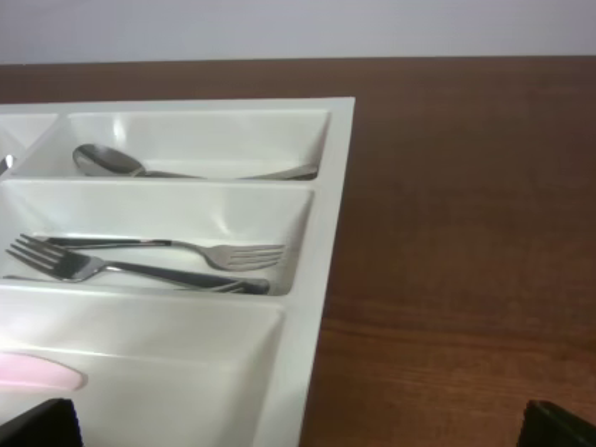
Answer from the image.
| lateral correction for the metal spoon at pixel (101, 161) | left |
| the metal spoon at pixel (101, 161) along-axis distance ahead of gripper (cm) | 32.6 |
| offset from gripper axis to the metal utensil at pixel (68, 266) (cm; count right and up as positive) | -16.5, -7.7 |
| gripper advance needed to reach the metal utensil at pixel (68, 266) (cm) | 22.7 |
